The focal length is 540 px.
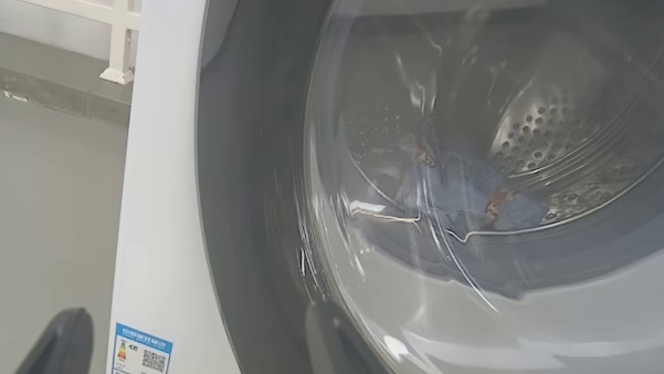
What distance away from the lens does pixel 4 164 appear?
0.85 meters

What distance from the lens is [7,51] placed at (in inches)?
39.74

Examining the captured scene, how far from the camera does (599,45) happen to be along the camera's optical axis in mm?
417

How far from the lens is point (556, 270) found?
468mm

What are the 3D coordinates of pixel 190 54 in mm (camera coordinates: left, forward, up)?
(101, 383, 96)

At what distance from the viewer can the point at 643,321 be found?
18.60 inches

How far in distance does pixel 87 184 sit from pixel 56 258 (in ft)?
0.64

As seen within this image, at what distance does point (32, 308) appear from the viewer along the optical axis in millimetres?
643

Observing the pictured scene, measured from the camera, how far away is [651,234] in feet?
1.48

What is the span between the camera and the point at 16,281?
66.8cm

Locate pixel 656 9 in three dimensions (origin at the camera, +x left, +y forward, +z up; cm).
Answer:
(-20.9, 40.1, 11.5)

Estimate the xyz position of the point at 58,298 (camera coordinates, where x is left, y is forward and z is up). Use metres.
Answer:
(0.368, 0.664, -0.151)

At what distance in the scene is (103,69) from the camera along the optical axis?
1058mm
